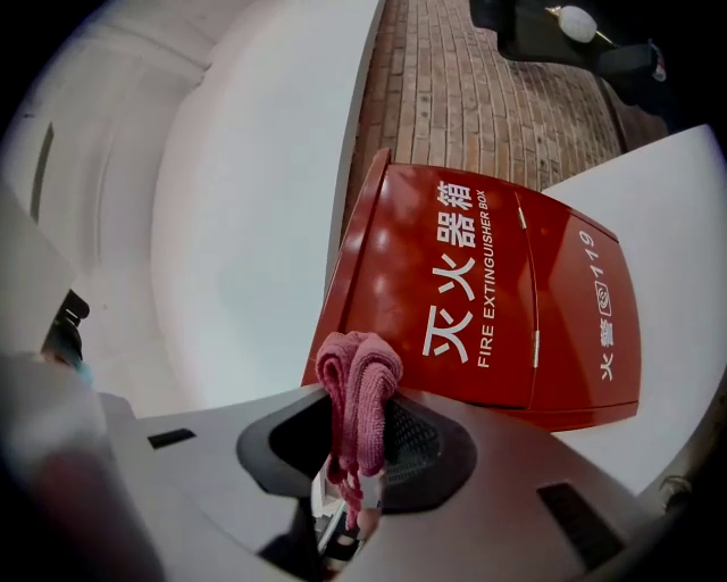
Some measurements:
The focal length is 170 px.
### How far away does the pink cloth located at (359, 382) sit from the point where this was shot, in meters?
~0.09 m

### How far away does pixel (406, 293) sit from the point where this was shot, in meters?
~0.16 m

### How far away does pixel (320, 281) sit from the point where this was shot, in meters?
~0.51 m

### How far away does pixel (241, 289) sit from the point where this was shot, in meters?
~0.60 m

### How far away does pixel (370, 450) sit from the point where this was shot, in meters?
~0.08 m

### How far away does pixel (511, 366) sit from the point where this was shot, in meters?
~0.12 m

